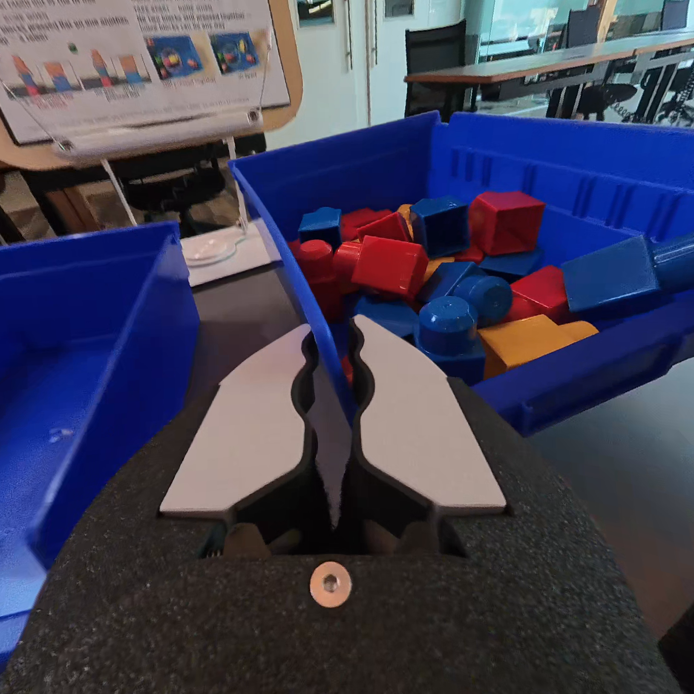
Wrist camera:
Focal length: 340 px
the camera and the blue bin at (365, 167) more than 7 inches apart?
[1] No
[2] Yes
[2] Yes
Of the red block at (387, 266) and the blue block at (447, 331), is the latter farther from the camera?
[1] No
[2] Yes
[1] No
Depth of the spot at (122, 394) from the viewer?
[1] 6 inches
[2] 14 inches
[1] 6 inches
